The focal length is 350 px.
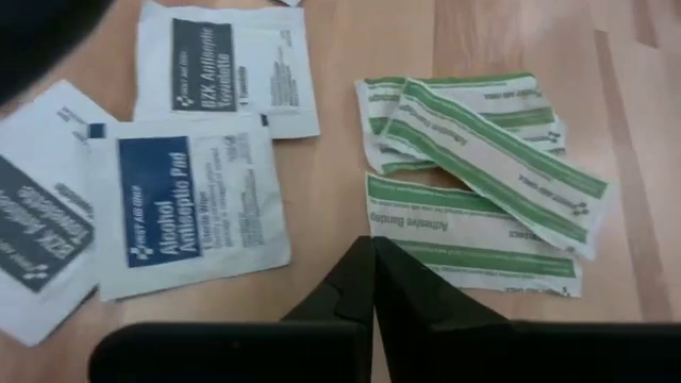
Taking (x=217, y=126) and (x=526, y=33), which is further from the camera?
(x=526, y=33)

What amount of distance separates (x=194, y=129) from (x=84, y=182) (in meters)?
0.03

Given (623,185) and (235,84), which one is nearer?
(235,84)

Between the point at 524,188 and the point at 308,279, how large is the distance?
0.09 metres

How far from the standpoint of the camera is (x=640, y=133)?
0.517ft

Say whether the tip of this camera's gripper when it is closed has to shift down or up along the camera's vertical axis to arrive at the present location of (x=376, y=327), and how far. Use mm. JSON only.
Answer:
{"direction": "down", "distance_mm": 20}

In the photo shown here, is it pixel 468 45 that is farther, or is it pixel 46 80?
pixel 468 45

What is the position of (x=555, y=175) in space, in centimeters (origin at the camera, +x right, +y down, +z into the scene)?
(8.5, -0.8, 13.7)

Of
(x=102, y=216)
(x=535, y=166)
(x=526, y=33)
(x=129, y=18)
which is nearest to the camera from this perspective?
(x=102, y=216)

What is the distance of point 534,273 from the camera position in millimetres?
122

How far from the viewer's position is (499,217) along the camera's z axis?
123 mm

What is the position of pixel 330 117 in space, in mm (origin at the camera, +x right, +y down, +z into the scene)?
(-4, -27, 120)

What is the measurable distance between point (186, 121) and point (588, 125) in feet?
0.54

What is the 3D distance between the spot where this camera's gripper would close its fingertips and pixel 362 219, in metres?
0.01

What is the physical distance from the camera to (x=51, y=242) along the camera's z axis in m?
0.09

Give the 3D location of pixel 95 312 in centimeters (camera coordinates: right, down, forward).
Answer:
(-6.3, 3.0, 8.7)

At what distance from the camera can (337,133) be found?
0.12m

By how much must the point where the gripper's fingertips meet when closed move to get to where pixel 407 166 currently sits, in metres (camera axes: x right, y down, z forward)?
(0.012, -0.029, 0.011)

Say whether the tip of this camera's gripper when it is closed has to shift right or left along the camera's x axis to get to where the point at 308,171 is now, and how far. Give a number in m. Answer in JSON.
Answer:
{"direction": "left", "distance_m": 0.021}

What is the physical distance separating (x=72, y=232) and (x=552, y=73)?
0.622 feet

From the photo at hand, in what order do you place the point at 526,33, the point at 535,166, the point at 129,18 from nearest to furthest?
the point at 129,18 < the point at 535,166 < the point at 526,33

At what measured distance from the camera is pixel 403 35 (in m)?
0.14

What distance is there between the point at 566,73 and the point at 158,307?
0.19 m

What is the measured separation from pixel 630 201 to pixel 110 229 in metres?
0.19

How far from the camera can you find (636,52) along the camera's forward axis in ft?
0.57

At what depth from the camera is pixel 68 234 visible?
89 millimetres

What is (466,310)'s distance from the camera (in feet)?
0.20
